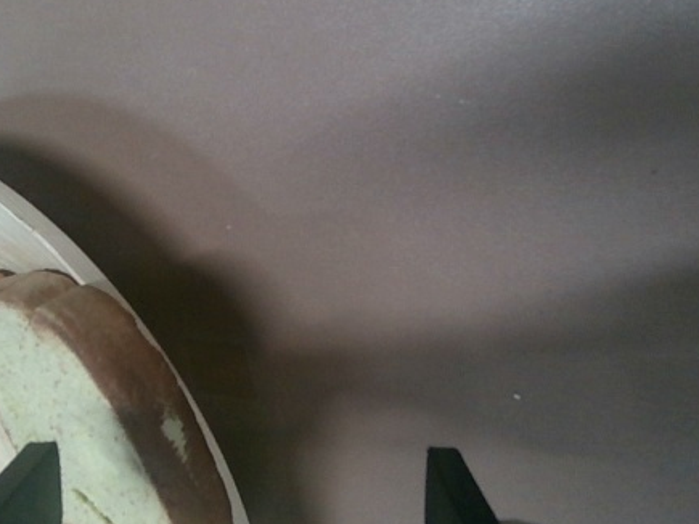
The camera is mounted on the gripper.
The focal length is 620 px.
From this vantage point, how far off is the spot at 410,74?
The distance between the lens and the spot at 410,74 is 15.7 cm.
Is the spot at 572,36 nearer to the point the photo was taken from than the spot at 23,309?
yep
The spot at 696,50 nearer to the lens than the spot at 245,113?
yep
